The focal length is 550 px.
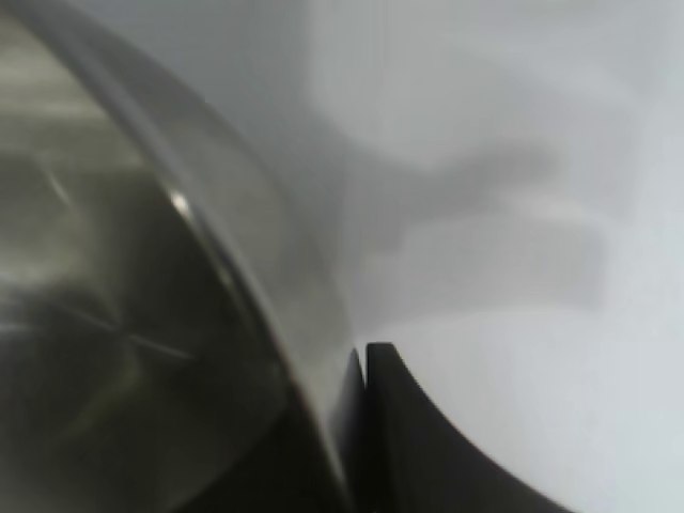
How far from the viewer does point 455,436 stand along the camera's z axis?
8.2 cm

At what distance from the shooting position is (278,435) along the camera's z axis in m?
0.081

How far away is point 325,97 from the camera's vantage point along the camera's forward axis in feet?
0.427

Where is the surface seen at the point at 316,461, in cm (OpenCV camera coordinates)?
(-0.4, 2.9, 7.5)

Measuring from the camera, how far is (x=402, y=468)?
0.072 meters

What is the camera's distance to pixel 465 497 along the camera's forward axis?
0.065 meters

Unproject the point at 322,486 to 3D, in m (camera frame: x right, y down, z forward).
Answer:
(-0.003, 0.030, 0.068)

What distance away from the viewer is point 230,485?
0.069 m

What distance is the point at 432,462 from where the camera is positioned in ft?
0.243

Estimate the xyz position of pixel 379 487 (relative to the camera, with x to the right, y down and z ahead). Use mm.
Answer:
(5, 35, 79)

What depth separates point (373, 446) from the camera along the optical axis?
0.089m

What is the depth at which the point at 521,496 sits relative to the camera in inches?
2.56
